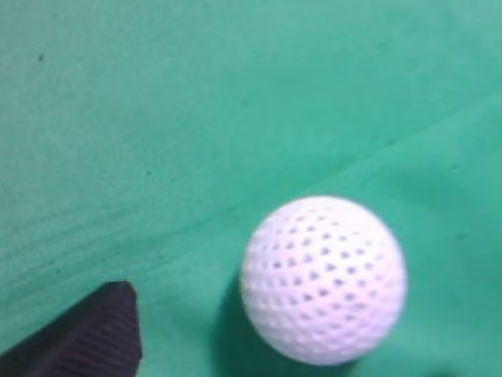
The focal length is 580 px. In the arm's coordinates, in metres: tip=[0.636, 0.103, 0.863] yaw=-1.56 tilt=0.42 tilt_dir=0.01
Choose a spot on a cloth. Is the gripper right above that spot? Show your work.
Cloth: pixel (484, 76)
Going straight down, the gripper lands at: (338, 321)
Gap right in the image ≈ 0.044 m
Gap up in the image ≈ 0.063 m
Image right, in the arm's axes = (cos(yaw), sin(yaw)) = (cos(-1.56), sin(-1.56)) = (0.011, -1.000)
Image up, in the arm's axes = (-sin(yaw), cos(yaw)) = (1.000, 0.011)
Move = gap right × image right + gap up × image up = 0.044 × (0.011, -1.000) + 0.063 × (1.000, 0.011) = (0.063, -0.043) m
Target = tip + move = (0.636, 0.103) + (0.063, -0.043) = (0.699, 0.060) m
Distance to move = √(0.063² + (-0.043)²) = 0.076 m
Lined up (within 0.02 m)? 0.076 ≥ 0.02, so no
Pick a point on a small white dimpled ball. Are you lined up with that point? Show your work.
Small white dimpled ball: pixel (324, 271)
Going straight down, the gripper lands at: (338, 321)
Gap right in the image ≈ -0.003 m
Gap up in the image ≈ 0.010 m
Image right, in the arm's axes = (cos(yaw), sin(yaw)) = (cos(-1.56), sin(-1.56)) = (0.011, -1.000)
Image up, in the arm's axes = (-sin(yaw), cos(yaw)) = (1.000, 0.011)
Move = gap right × image right + gap up × image up = -0.003 × (0.011, -1.000) + 0.010 × (1.000, 0.011) = (0.010, 0.003) m
Target = tip + move = (0.636, 0.103) + (0.010, 0.003) = (0.646, 0.106) m
Distance to move = √(0.010² + 0.003²) = 0.010 m
Lined up (within 0.02 m)? 0.010 < 0.02, so yes
